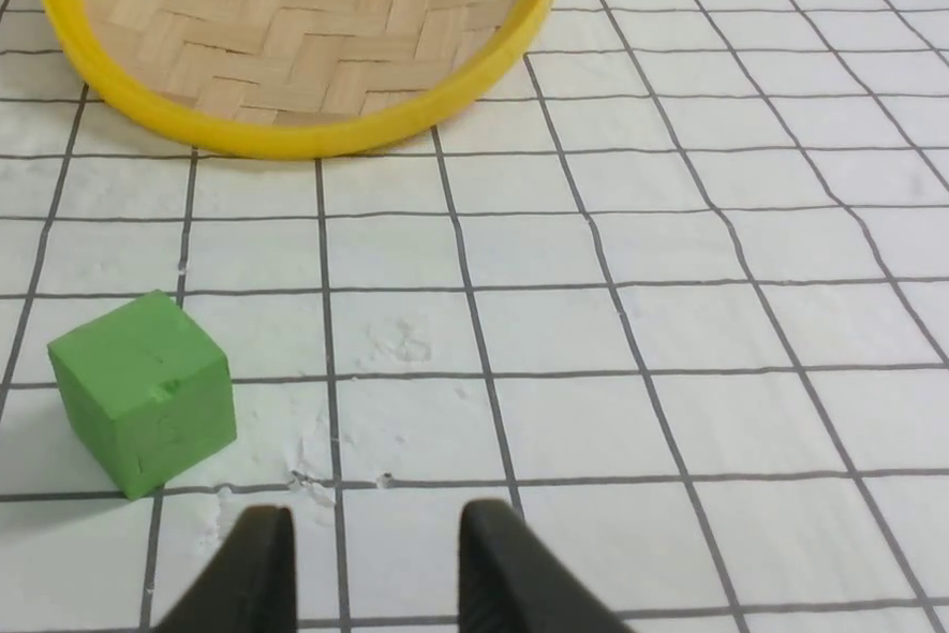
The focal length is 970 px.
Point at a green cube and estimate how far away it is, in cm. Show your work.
Location: (141, 366)
Opposite edges: (104, 315), (191, 464)
Size in the image = √((191 − 104)² + (464 − 315)²) = 173 px
Real size ≈ 4.6 cm
Distance = focal length × real size / size in the image = 970 × 4.6 / 173 = 25.8 cm
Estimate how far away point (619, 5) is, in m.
0.470
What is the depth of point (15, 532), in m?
0.252
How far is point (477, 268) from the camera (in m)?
0.330
